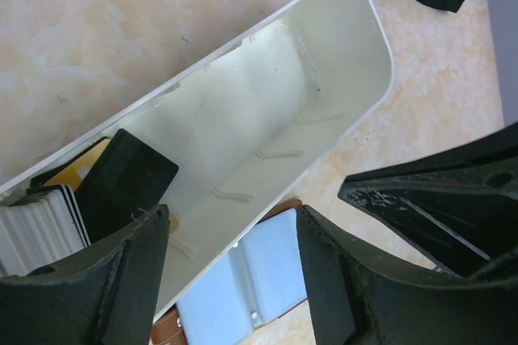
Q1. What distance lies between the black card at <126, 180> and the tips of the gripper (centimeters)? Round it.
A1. approximately 11 cm

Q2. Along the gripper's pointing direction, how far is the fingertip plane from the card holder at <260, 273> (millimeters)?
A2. approximately 31 mm

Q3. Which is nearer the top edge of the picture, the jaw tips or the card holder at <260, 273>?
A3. the jaw tips

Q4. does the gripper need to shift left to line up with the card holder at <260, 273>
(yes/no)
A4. no

